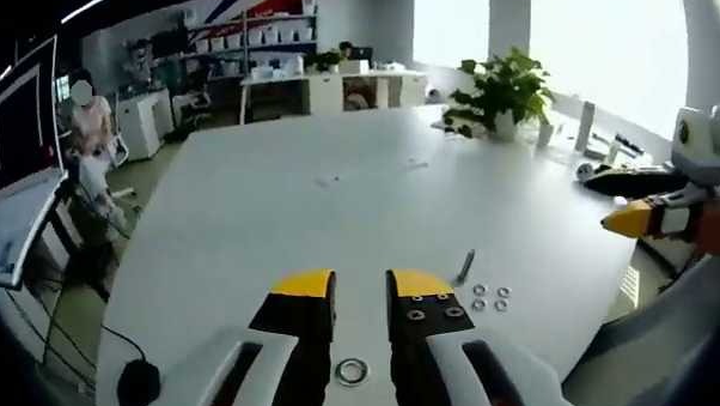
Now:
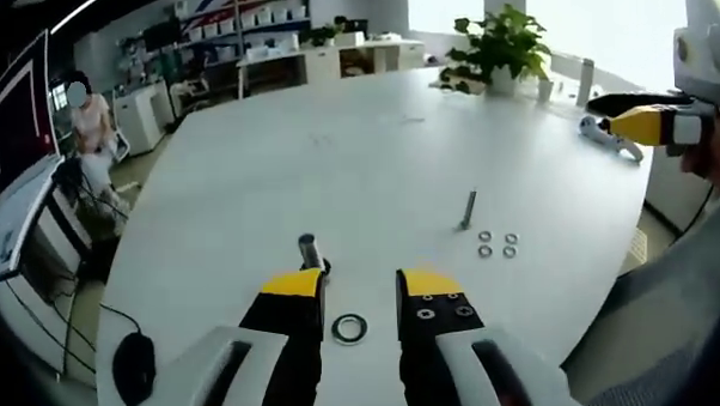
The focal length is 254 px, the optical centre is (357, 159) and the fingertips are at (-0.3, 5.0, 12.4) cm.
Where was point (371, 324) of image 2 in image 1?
[370, 366]
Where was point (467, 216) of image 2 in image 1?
[463, 272]
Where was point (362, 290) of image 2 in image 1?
[364, 335]
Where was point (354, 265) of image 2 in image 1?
[356, 312]
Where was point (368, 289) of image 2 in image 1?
[369, 333]
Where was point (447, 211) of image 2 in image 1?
[446, 265]
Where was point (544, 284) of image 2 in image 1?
[531, 335]
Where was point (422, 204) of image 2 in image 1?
[422, 256]
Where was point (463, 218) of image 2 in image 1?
[460, 273]
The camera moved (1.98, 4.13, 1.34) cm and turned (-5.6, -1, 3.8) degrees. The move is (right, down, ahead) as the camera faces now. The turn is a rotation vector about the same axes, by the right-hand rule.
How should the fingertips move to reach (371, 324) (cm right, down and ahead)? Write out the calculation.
Match in image 1: (370, 366)
Lens distortion: too large to triangulate
Depth ≈ 21.1 cm
Right of the camera ≈ 1.3 cm
Down from the camera ≈ 16.2 cm
From the fingertips = (right, down, depth) - fingertips = (1.3, 16.2, 21.1) - (-0.3, 5.0, 12.4) = (1.6, 11.2, 8.7) cm
Would the fingertips close on that exact spot? no
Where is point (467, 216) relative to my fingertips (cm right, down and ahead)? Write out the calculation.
Match in image 1: (463, 272)
Lens distortion: too large to triangulate
Depth ≈ 30.4 cm
Right of the camera ≈ 14.3 cm
Down from the camera ≈ 7.5 cm
From the fingertips = (right, down, depth) - fingertips = (14.3, 7.5, 30.4) - (-0.3, 5.0, 12.4) = (14.6, 2.5, 18.0) cm
Would the fingertips close on that exact spot? no
